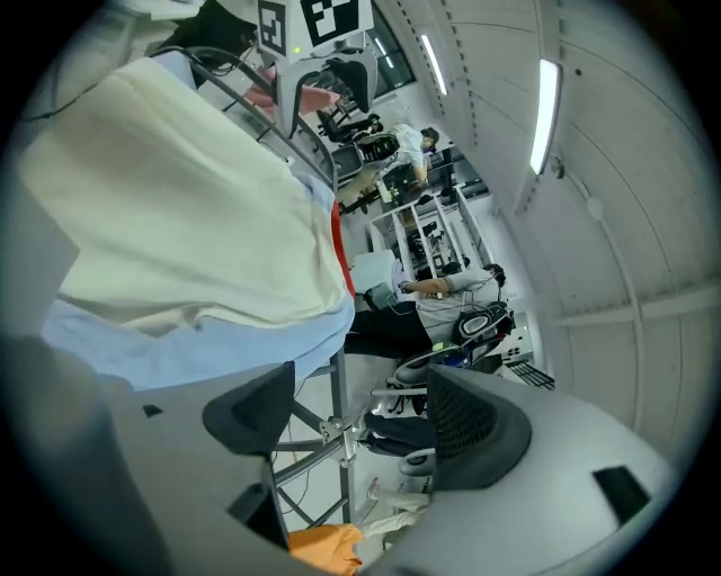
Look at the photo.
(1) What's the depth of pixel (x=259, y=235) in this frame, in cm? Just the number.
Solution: 21
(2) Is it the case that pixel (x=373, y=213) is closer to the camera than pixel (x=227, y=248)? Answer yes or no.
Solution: no
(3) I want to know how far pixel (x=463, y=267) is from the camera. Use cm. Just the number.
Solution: 218
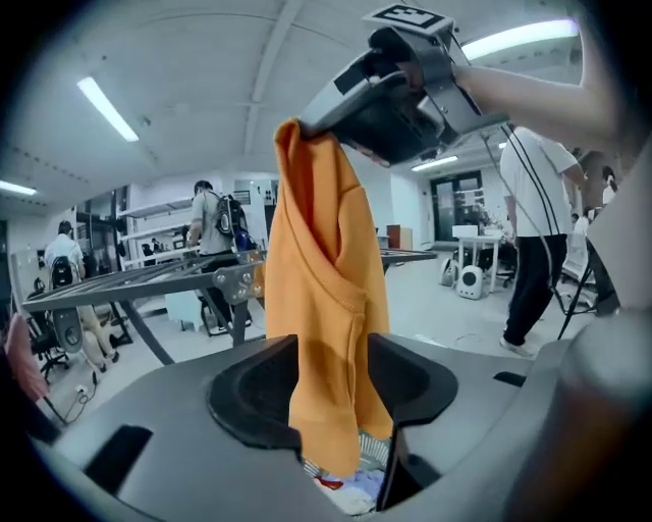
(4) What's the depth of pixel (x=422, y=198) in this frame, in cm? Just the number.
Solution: 450
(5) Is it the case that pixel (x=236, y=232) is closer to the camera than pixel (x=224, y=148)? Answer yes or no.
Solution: yes
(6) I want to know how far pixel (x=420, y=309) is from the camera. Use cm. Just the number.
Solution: 158
